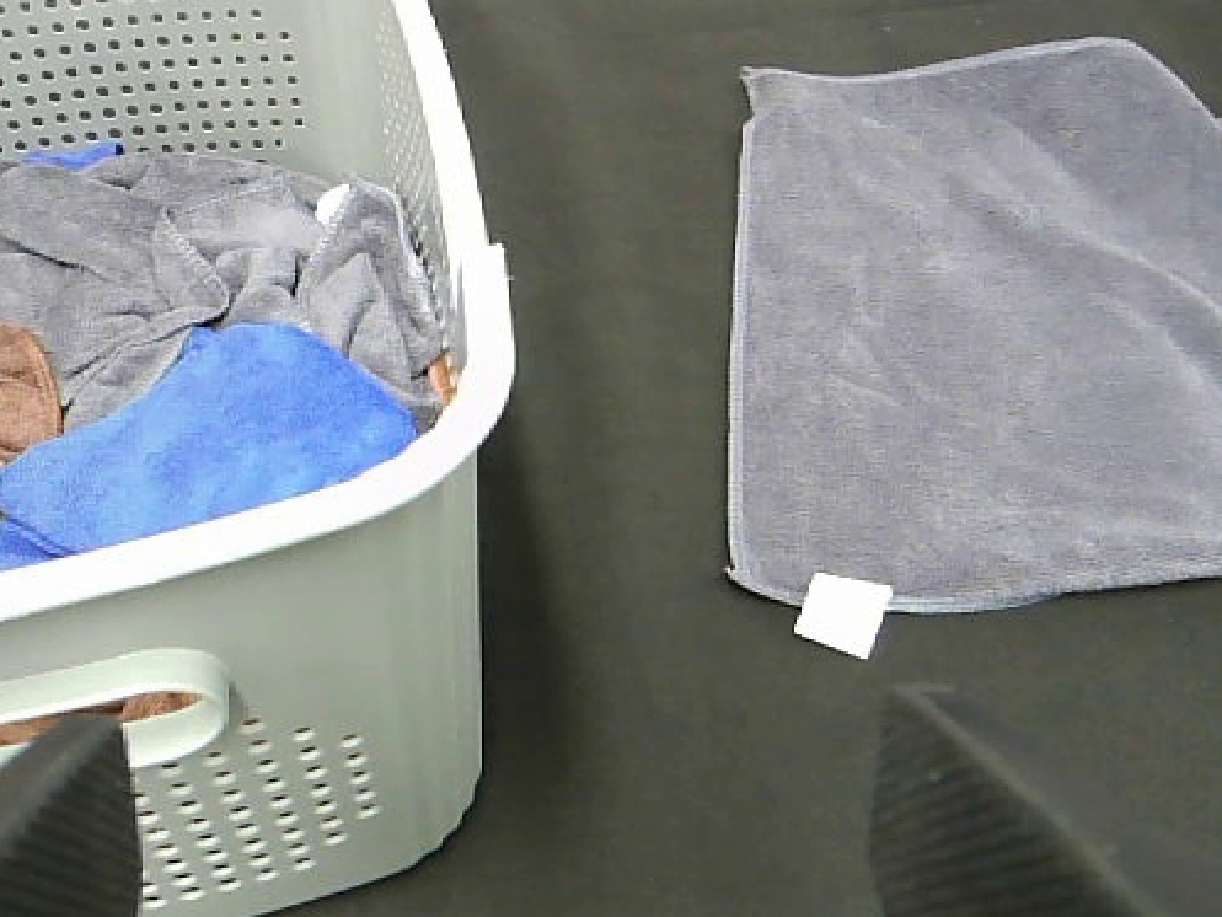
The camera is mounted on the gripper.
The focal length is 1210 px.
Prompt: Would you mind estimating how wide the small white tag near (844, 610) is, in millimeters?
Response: 26 mm

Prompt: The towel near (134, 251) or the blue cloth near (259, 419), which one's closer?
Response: the blue cloth

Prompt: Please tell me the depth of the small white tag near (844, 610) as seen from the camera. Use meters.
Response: 0.430 m

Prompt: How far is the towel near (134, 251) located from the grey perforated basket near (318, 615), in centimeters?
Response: 28.0 cm

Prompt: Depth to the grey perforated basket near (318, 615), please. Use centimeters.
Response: 24.9 cm

